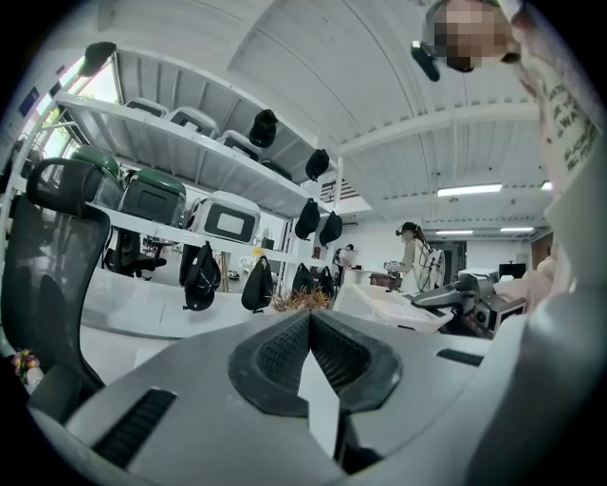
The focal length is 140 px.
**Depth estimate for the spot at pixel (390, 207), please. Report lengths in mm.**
3342

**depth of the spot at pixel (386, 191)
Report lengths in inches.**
117.7

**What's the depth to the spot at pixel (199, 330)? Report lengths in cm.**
45.8

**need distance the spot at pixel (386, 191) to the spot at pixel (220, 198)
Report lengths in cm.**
342.1

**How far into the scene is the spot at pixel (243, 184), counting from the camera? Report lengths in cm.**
89.0

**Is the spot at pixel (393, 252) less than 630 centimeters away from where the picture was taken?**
Yep.

